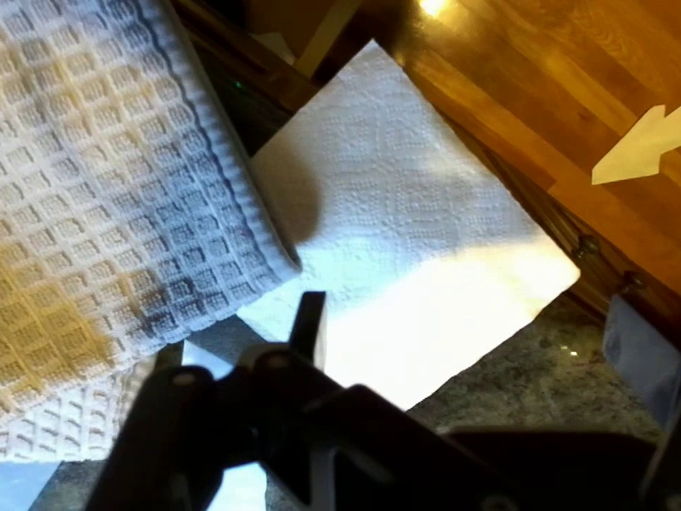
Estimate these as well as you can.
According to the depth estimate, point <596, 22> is 98.3 centimetres from the camera.
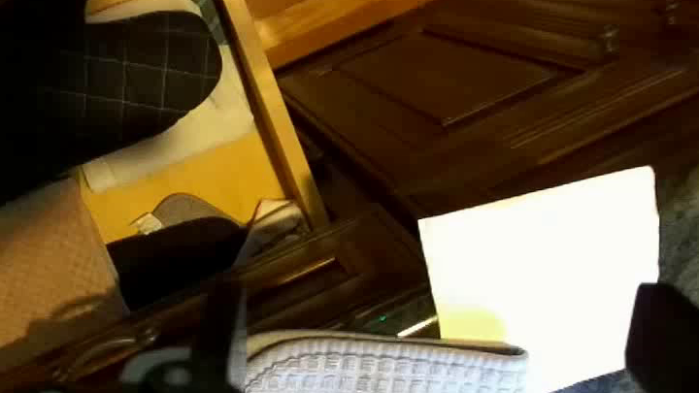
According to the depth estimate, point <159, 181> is 68.9 centimetres from the camera.
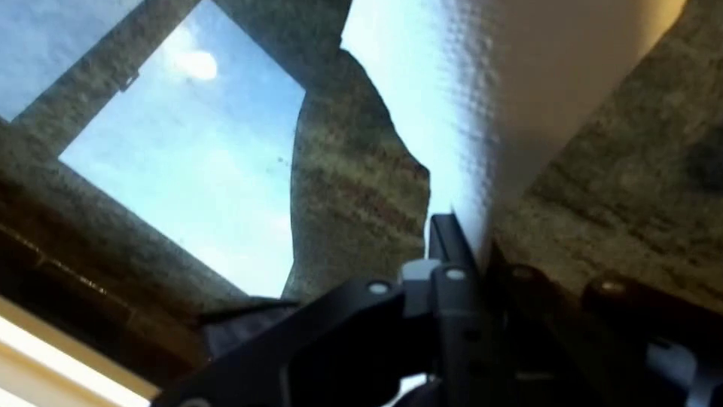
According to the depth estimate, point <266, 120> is 34.9 centimetres from the camera.
